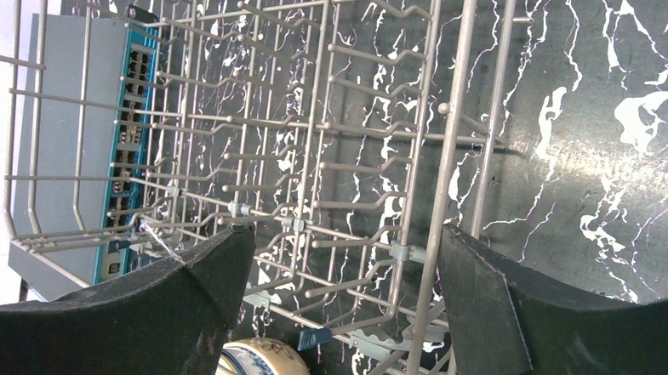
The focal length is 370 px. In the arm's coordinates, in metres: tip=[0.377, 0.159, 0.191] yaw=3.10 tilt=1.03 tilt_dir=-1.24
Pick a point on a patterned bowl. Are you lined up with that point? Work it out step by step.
Patterned bowl: pixel (266, 362)
Spot straight below the gripper: (461, 217)
Offset right in the picture ≈ -0.155 m
Offset up in the picture ≈ -0.127 m
Picture right, in the arm's axes = (cos(yaw), sin(yaw)) = (cos(3.10), sin(3.10)) = (-0.999, 0.042)
Picture up, in the arm's axes = (-sin(yaw), cos(yaw)) = (-0.042, -0.999)
Move = offset right × picture right + offset up × picture up = -0.155 × (-0.999, 0.042) + (-0.127) × (-0.042, -0.999) = (0.160, 0.120) m
Goal = tip + move = (0.377, 0.159) + (0.160, 0.120) = (0.537, 0.279) m
Distance to move = √(0.160² + 0.120²) = 0.200 m
Lined up (within 0.02 m)? 0.200 ≥ 0.02, so no
